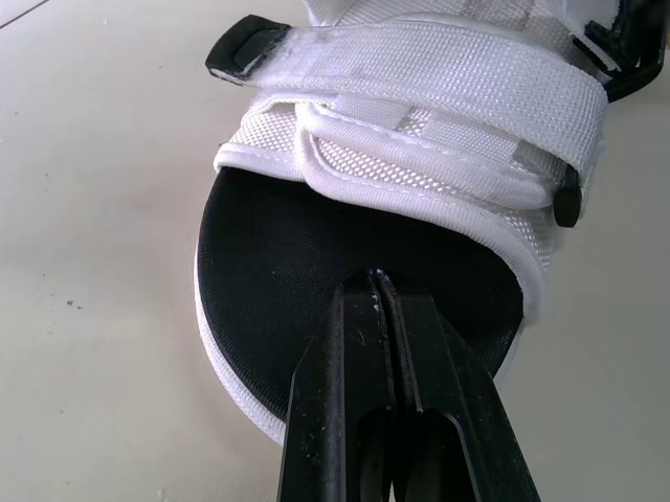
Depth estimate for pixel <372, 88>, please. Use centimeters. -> around 8.9 cm
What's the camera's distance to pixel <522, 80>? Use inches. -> around 3.5 in
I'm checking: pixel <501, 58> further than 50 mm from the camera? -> yes
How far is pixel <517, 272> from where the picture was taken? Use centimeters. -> around 8.8 cm
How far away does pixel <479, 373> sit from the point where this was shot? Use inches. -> around 2.5 in
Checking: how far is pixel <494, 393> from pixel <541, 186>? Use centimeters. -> around 4.9 cm
